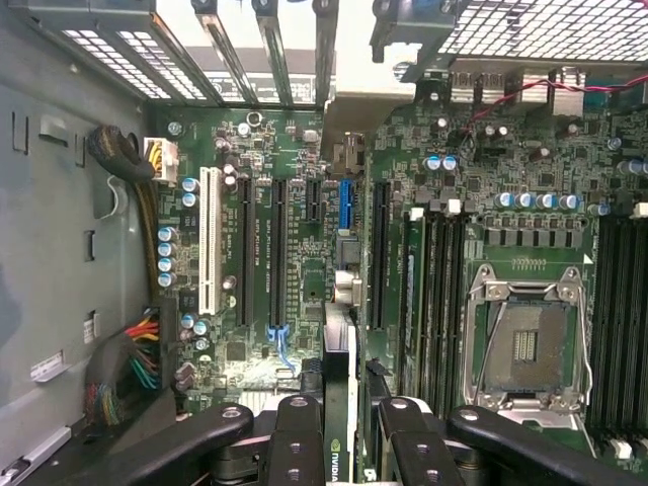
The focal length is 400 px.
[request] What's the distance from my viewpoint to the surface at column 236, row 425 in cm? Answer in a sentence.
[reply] That's 9.5 cm.
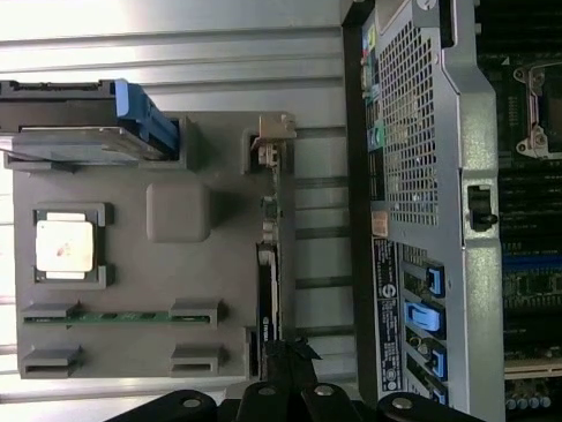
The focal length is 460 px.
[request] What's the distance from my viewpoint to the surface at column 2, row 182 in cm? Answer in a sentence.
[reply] That's 35.1 cm.
